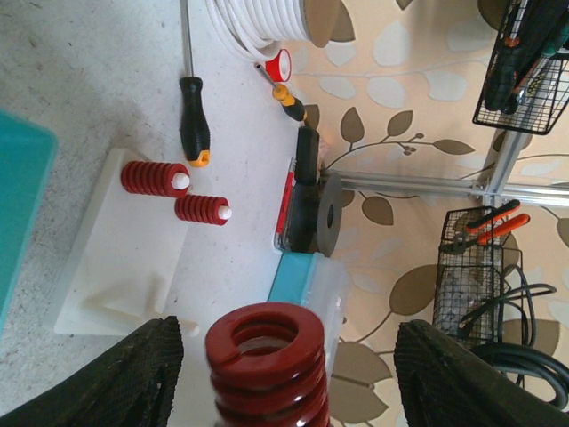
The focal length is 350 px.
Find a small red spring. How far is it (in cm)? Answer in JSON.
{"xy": [151, 178], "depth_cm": 29.2}
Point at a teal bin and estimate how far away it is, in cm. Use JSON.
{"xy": [28, 147], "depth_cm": 19.2}
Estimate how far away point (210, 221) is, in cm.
36.5
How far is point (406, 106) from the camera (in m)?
0.677
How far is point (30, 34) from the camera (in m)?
0.238
